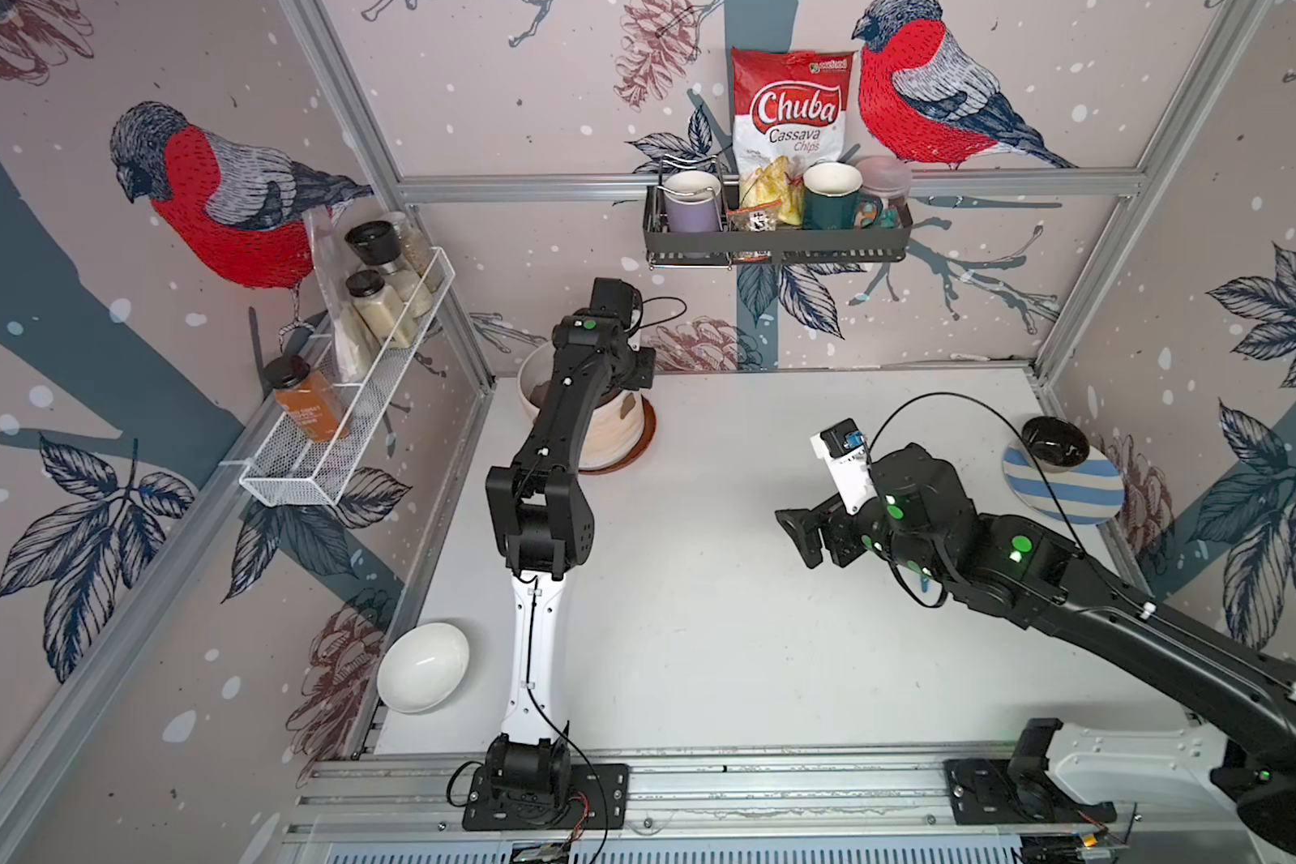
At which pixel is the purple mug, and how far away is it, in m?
(692, 199), 0.814 m
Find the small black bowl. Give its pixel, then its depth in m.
(1057, 441), 1.069 m
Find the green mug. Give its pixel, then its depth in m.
(832, 192), 0.811 m
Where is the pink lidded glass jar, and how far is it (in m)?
(886, 179), 0.861 m
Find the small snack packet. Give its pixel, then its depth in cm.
(761, 220), 86.0 cm
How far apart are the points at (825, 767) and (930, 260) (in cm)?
87.2
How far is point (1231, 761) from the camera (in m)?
0.485
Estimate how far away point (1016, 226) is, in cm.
106.1
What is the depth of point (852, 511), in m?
0.614
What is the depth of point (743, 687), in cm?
83.4
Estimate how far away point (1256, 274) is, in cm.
76.7
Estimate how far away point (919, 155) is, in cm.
95.9
